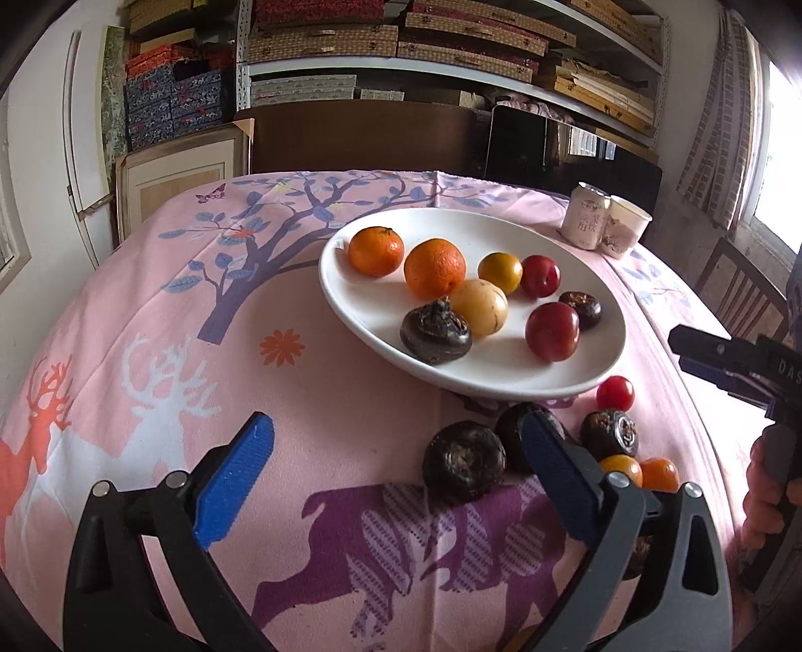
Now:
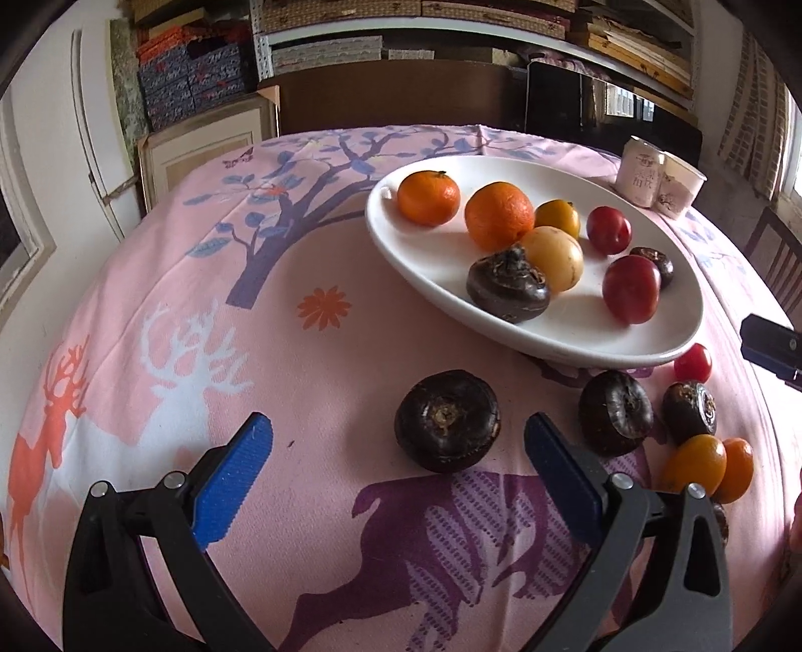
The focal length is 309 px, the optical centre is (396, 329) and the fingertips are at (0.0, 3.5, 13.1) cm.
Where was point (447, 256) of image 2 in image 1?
[388, 304]
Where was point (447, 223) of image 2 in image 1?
[391, 274]
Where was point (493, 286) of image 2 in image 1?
[420, 333]
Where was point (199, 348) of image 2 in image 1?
[174, 376]
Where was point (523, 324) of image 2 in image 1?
[444, 365]
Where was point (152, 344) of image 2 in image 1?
[132, 369]
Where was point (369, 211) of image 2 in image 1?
[322, 262]
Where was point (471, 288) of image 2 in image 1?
[403, 334]
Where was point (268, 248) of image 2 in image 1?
[235, 290]
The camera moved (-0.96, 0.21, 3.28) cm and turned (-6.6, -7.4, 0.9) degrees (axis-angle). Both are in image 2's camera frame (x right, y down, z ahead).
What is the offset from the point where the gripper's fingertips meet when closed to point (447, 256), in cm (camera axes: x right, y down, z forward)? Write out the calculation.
In image 1: (388, 304)
Lens distortion: too large to triangulate
Estimated depth ≈ 19.7 cm
Right of the camera ≈ 3.4 cm
Down from the camera ≈ -4.9 cm
Offset = (right, down, depth) − fingertips = (3.4, -4.9, 19.7) − (0.0, 3.5, 13.1) = (3.4, -8.4, 6.6) cm
If I closed now, would that point be between the fingertips? no
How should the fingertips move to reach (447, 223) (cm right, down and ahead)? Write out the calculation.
In image 1: (391, 274)
Lens distortion: too large to triangulate
Estimated depth ≈ 22.4 cm
Right of the camera ≈ 3.9 cm
Down from the camera ≈ -8.1 cm
Offset = (right, down, depth) − fingertips = (3.9, -8.1, 22.4) − (0.0, 3.5, 13.1) = (3.9, -11.6, 9.3) cm
If I closed now, would that point be between the fingertips? no
